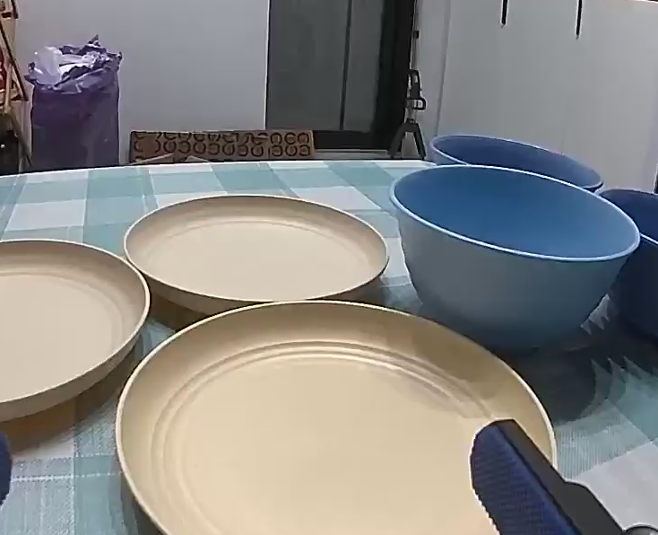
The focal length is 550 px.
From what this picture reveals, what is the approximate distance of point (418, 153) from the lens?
2312mm

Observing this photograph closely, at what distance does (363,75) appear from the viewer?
2.18 m

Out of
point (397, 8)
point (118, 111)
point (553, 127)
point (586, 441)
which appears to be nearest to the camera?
point (586, 441)

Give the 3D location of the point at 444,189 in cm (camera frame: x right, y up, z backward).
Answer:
(8.7, 5.7, -40.3)

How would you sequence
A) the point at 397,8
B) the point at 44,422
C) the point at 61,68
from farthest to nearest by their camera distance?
1. the point at 397,8
2. the point at 61,68
3. the point at 44,422

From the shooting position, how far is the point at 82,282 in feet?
1.14

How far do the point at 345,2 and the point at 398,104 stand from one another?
0.48m

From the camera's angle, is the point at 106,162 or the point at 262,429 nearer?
the point at 262,429

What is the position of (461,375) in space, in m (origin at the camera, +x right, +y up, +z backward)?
(0.073, -0.058, -0.293)

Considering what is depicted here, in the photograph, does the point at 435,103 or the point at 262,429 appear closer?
the point at 262,429

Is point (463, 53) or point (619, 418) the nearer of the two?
point (619, 418)

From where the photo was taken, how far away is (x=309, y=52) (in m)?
2.06

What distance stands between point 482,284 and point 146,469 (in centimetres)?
19.2

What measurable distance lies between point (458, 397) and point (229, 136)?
3.973 feet

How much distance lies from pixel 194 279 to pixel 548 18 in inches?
66.36

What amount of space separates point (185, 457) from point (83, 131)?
0.94m

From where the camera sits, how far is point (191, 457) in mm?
226

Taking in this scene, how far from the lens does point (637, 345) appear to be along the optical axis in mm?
368

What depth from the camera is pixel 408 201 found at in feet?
1.23

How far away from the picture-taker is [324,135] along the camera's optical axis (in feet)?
7.33

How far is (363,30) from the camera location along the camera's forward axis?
2.09 metres

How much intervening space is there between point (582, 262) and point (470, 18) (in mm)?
2052

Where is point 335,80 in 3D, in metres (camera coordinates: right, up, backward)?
(0.042, 0.755, -2.149)
